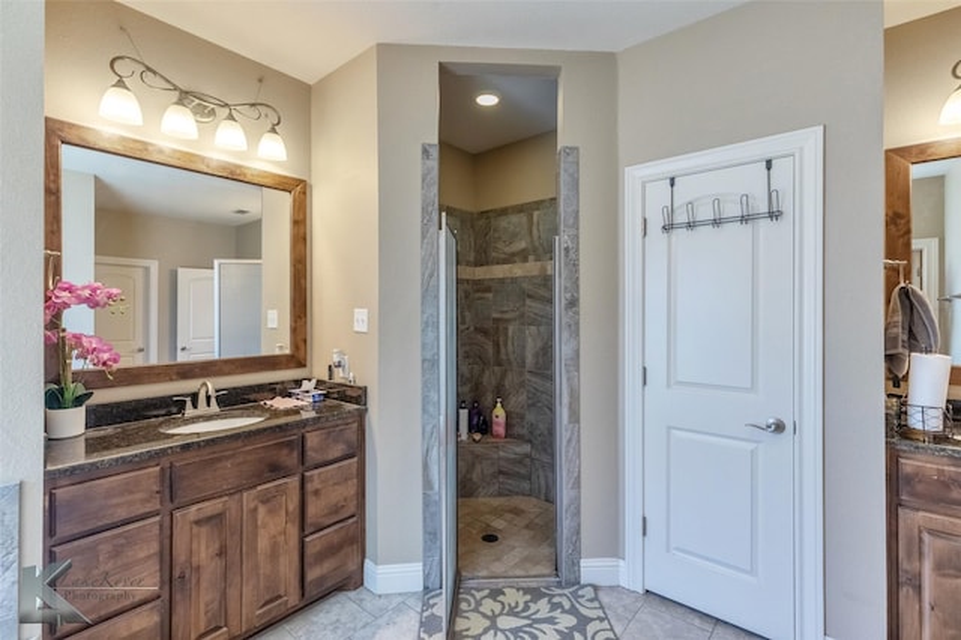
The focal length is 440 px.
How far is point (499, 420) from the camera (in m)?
3.54
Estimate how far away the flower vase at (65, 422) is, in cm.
166.4
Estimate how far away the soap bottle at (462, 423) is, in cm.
359.4
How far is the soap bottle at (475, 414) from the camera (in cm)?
363.9
